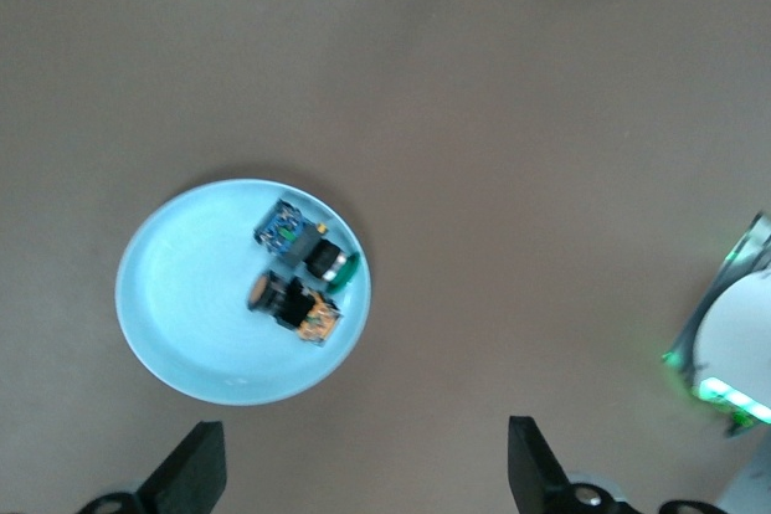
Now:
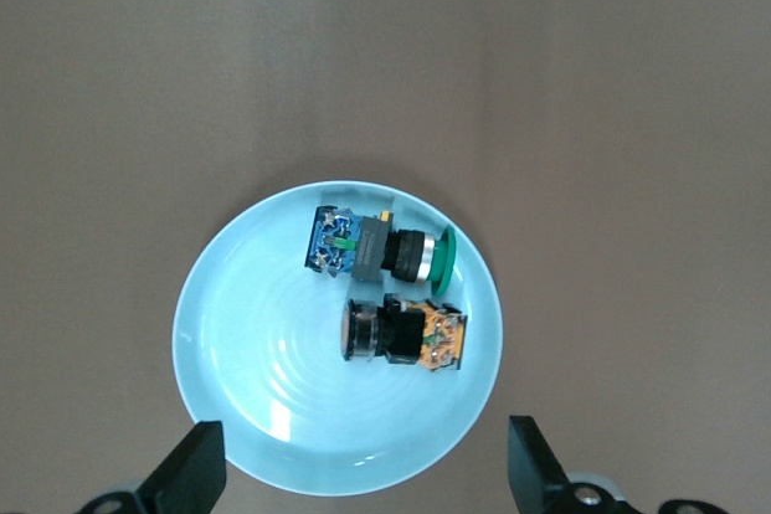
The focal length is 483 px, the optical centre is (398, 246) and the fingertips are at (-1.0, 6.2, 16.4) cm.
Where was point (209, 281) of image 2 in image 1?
[175, 216]
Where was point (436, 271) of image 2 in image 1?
[337, 278]
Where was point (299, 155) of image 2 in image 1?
[280, 157]
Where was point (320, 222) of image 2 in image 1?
[278, 214]
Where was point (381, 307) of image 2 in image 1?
[289, 284]
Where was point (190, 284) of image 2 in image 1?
[159, 216]
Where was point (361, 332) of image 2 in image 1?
[269, 295]
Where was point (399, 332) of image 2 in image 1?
[293, 306]
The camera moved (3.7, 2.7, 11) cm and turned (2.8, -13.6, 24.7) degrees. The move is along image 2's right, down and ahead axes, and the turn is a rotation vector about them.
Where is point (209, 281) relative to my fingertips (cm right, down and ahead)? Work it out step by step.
Match in image 1: (175, 216)
Lens distortion: small
With the camera's turn undone = (175, 216) rotated by (-2.8, 13.6, -24.7) degrees = (311, 306)
Parallax in x = 311 - 209 = 102 px
Pixels from centre = 311 - 398 = -87 px
Depth = (focal length · move right - pixels from centre · move ahead) / parallax = (483 · 3.7 - (-87) · 11) / 102 = (1787.1 - (-957)) / 102 = 2744.1 / 102 = 26.9 cm
Right of the camera = (x - centre x) · depth / focal length = (209 - 398) · 26.9 / 483 = -10.5 cm
Down from the camera = (y - centre y) · depth / focal length = (281 - 246) · 26.9 / 483 = 1.9 cm
From the fingertips = (right, down, depth) - fingertips = (-10.5, 1.9, 26.9) - (-1.0, 6.2, 16.4) = (-9.5, -4.3, 10.5) cm
Would the fingertips close on that exact spot? no
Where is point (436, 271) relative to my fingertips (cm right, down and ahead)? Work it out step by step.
Match in image 1: (337, 278)
Lens distortion: small
With the camera's turn undone = (337, 278) rotated by (-2.8, 13.6, -24.7) degrees = (473, 299)
Parallax in x = 473 - 436 = 37 px
Pixels from centre = 473 - 398 = 75 px
Depth = (focal length · move right - pixels from centre · move ahead) / parallax = (483 · 3.7 - 75 · 11) / 37 = (1787.1 - 825) / 37 = 962.1 / 37 = 26.0 cm
Right of the camera = (x - centre x) · depth / focal length = (436 - 398) · 26.0 / 483 = 2.0 cm
Down from the camera = (y - centre y) · depth / focal length = (271 - 246) · 26.0 / 483 = 1.3 cm
From the fingertips = (right, down, depth) - fingertips = (2.0, 1.3, 26.0) - (-1.0, 6.2, 16.4) = (3.0, -4.9, 9.6) cm
Would the fingertips close on that exact spot? no
